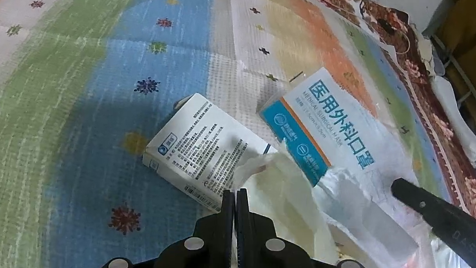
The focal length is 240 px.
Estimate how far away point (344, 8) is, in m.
0.688
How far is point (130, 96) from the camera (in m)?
0.200
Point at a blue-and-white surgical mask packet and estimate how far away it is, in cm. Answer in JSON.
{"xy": [324, 119], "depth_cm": 22.2}
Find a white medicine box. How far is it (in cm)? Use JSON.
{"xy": [203, 146], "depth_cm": 18.0}
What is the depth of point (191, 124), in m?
0.184
